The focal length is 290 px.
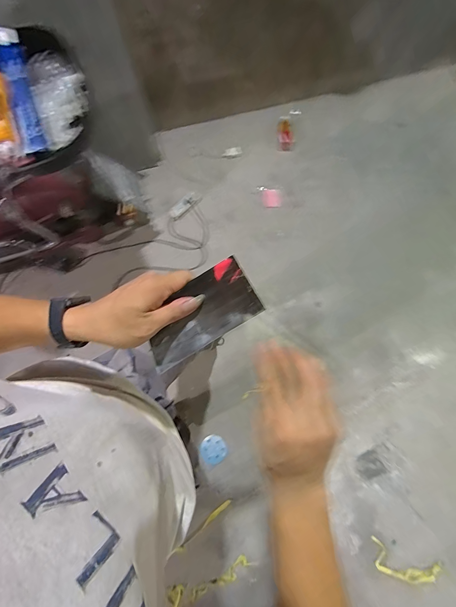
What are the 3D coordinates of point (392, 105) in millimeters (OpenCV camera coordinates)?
(994, -1200, 1757)

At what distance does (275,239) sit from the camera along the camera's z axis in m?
1.511

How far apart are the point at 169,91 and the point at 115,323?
59.27 inches

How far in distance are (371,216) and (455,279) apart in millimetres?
522

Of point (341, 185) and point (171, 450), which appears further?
point (341, 185)

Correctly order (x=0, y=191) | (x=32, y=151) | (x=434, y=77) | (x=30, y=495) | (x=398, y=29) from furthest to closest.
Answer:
(x=434, y=77), (x=398, y=29), (x=0, y=191), (x=32, y=151), (x=30, y=495)

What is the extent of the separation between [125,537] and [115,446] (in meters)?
0.092

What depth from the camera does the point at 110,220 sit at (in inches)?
56.54

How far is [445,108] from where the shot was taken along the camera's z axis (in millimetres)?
1725

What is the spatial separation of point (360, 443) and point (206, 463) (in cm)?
70.6

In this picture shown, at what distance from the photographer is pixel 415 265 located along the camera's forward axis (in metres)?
1.466

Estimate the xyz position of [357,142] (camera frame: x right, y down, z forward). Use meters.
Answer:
(0.719, -0.894, 1.619)

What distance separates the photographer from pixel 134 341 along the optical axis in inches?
11.82

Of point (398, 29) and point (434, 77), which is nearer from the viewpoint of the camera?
point (398, 29)

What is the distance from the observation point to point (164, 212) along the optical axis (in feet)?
4.903

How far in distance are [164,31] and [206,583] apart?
89.52 inches

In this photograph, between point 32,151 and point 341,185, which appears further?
point 341,185

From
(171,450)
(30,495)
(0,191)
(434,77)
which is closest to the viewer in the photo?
(30,495)

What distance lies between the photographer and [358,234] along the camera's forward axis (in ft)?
4.925

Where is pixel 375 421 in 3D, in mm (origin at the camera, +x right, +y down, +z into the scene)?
(690, 554, 1361)

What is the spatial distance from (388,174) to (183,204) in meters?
1.112

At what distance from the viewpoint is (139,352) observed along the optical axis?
2.098 feet

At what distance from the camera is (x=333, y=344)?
1.381 meters
